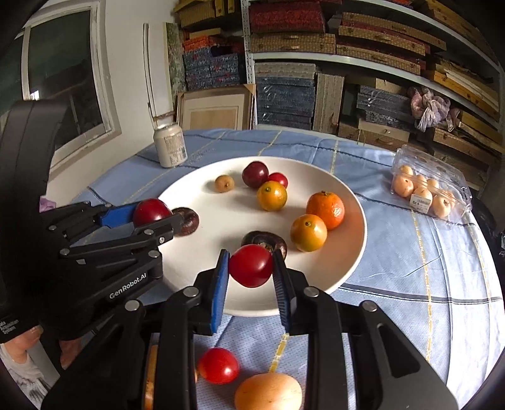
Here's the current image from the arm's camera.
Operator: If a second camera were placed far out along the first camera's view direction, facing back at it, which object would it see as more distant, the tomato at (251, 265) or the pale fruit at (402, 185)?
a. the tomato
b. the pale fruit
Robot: a
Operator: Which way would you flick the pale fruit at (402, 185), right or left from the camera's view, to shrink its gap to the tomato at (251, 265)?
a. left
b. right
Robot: a
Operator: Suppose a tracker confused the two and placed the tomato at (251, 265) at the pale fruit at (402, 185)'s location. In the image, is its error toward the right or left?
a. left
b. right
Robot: b
